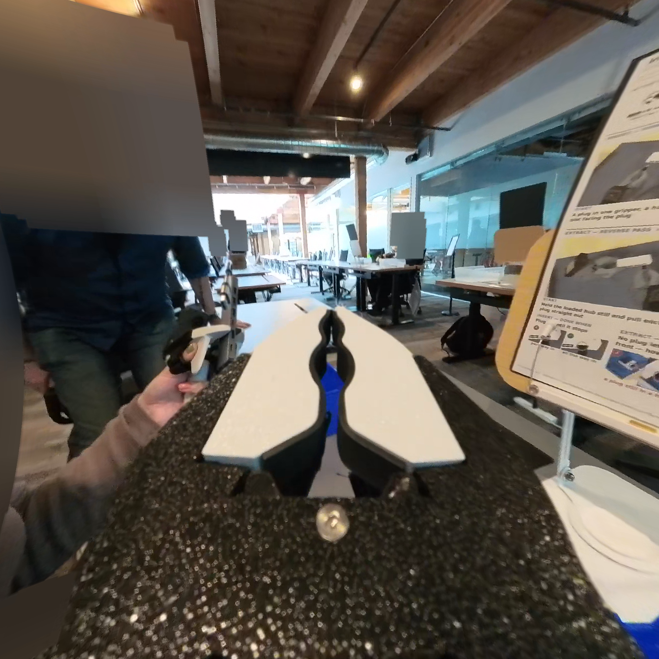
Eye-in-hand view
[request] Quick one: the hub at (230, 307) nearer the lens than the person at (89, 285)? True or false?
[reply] True.
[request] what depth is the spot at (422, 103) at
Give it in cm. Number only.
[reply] 488.7
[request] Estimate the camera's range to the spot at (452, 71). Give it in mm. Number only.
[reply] 3999
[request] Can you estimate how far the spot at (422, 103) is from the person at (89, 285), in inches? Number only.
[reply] 240.5
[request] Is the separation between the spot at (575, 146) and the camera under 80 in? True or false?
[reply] False.
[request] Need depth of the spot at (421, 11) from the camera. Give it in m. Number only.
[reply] 2.966
